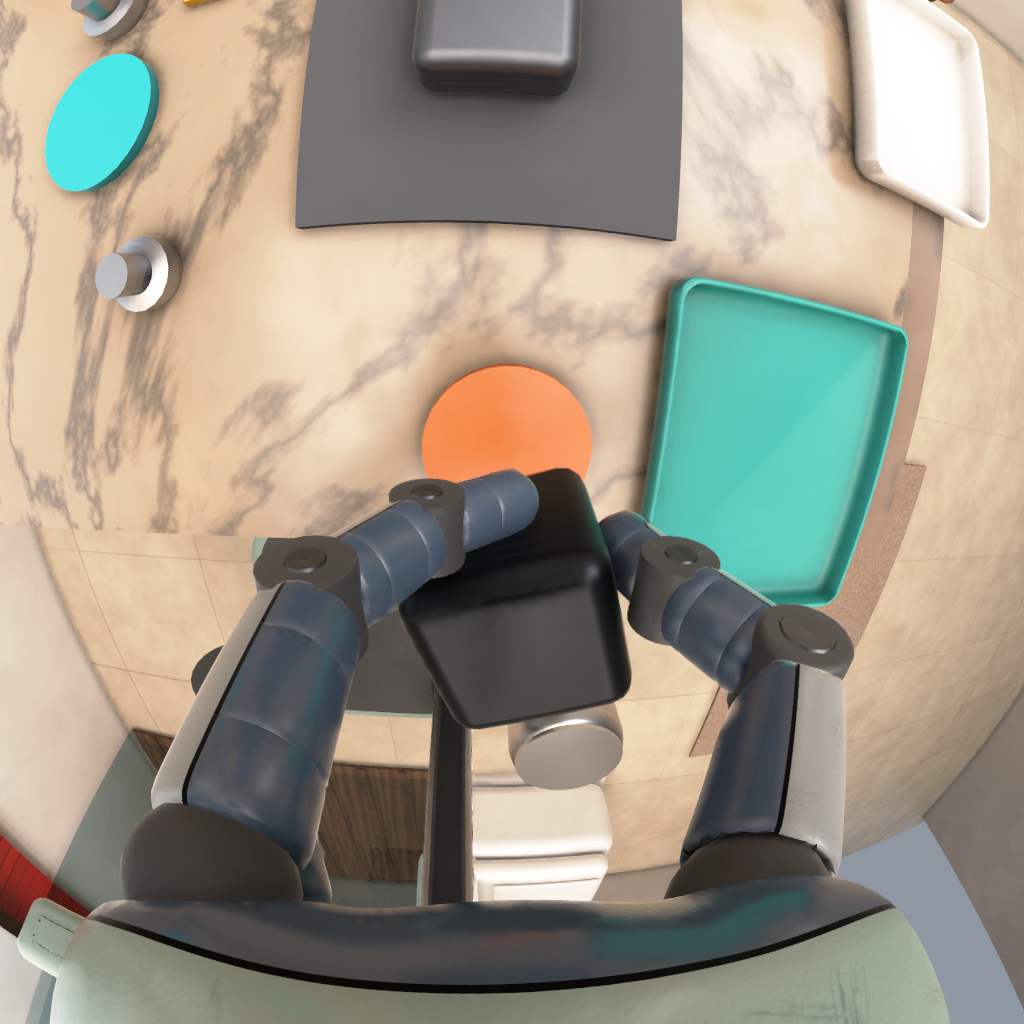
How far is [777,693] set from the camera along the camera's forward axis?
0.216 ft

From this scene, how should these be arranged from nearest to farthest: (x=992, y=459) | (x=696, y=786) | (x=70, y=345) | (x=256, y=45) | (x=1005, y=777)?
1. (x=256, y=45)
2. (x=70, y=345)
3. (x=992, y=459)
4. (x=696, y=786)
5. (x=1005, y=777)

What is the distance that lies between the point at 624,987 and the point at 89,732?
2175 millimetres

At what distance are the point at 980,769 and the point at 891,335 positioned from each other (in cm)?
433.2

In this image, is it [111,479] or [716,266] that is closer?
[716,266]

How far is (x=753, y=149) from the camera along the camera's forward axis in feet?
0.557

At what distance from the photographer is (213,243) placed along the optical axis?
0.577 feet

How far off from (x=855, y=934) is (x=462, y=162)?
23.0cm

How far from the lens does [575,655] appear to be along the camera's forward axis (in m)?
0.111

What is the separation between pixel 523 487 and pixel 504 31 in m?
0.159

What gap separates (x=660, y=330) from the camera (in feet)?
0.683

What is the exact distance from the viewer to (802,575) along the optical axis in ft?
0.885

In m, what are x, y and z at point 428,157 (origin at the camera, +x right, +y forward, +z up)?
(-0.033, 0.164, 0.142)

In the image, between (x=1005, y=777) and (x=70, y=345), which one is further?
(x=1005, y=777)

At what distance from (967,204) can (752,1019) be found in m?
0.364

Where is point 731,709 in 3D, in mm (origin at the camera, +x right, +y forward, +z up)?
(36, 72, -32)

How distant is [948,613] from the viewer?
151.2cm

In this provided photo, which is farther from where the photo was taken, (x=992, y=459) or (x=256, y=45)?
(x=992, y=459)

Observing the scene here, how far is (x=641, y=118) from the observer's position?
15.9 centimetres

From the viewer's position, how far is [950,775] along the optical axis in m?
2.352

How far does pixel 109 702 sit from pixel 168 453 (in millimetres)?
2023

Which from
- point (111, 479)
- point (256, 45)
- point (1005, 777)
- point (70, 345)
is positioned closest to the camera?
point (256, 45)

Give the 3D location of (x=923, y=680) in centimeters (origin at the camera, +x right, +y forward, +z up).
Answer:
(192.2, 169.1, -78.7)
